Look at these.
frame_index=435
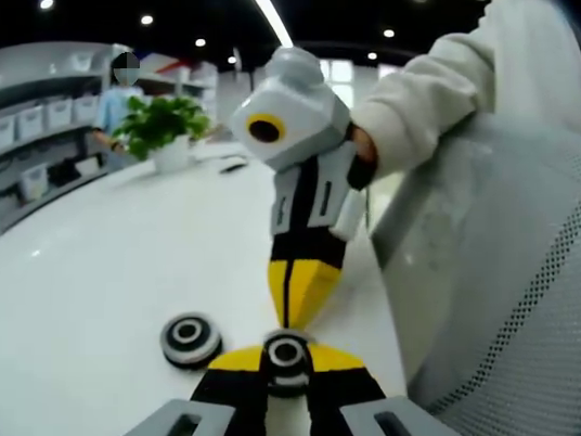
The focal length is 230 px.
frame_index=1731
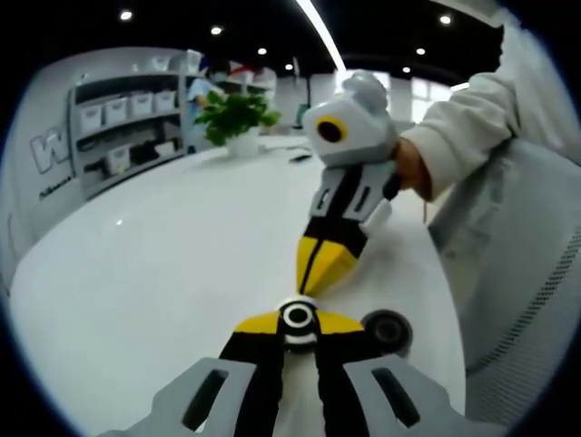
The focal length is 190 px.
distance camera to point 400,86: 3409 millimetres
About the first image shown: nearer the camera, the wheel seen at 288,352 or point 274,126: the wheel seen at 288,352
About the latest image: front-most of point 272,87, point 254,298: point 254,298
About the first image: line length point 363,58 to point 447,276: 5485 millimetres
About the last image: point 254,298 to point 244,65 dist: 4567 millimetres
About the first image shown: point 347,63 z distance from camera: 4149 millimetres
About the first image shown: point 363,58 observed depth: 4039 millimetres
